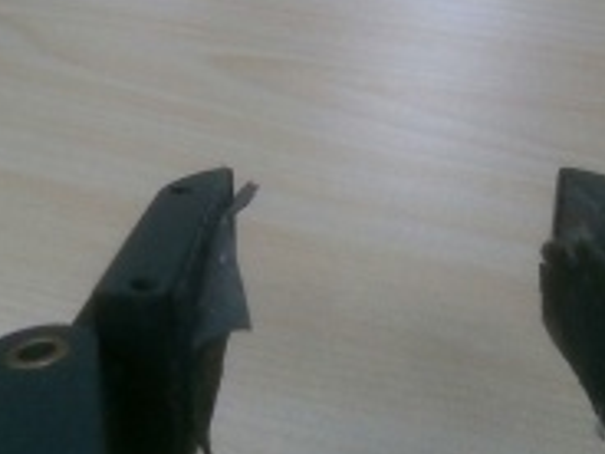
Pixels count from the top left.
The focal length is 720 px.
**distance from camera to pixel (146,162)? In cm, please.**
19.2 centimeters.

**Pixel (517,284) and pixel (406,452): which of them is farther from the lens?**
Pixel (517,284).

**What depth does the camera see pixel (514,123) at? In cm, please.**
20.2 centimeters.

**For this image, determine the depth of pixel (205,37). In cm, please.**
23.6 centimeters.

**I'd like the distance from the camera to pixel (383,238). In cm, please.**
17.2 centimeters.

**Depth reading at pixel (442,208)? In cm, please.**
17.8 centimeters.

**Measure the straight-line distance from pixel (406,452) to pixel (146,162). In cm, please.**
10.3 centimeters.

